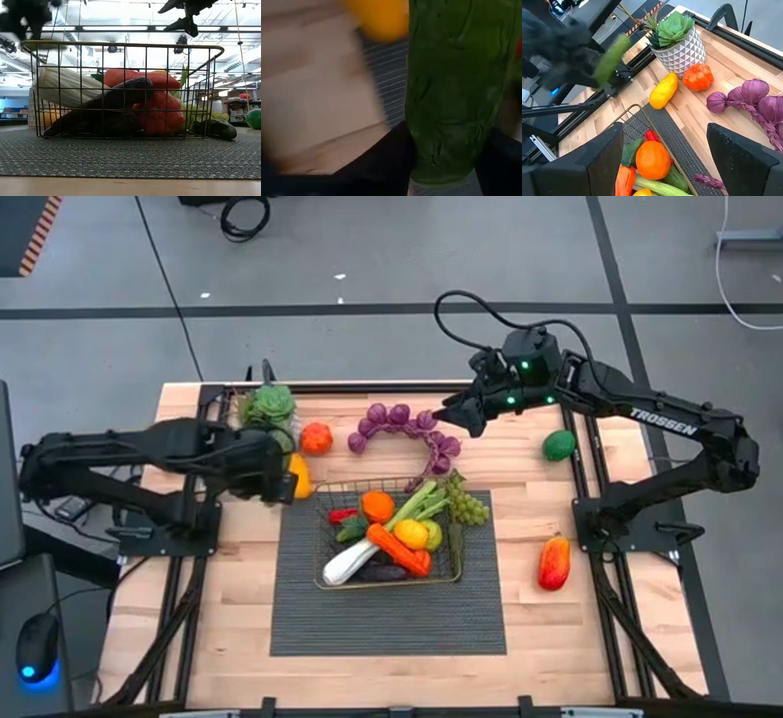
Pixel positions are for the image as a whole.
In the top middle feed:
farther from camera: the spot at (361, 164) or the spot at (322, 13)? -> the spot at (322, 13)
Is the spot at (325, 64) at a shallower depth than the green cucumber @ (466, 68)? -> no
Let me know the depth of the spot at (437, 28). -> 6.1 cm
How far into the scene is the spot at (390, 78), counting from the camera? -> 28.8 cm
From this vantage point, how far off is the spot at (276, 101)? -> 28.1 cm
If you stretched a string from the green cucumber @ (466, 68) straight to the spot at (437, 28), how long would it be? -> 1.4 cm
